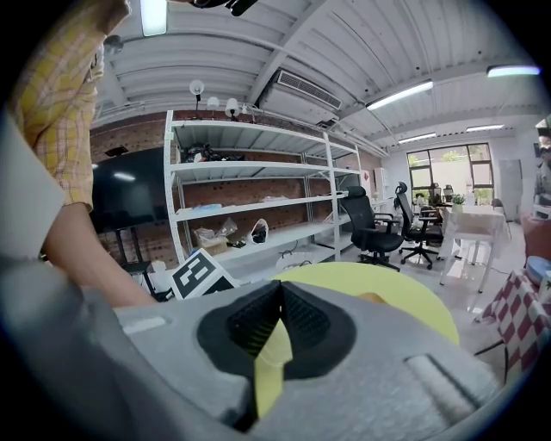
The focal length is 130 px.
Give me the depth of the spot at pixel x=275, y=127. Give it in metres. 2.1 m
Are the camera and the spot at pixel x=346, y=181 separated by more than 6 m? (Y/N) N
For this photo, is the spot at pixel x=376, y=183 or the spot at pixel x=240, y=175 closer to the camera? the spot at pixel x=240, y=175
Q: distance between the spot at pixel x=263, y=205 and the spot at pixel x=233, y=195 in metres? 0.7 m
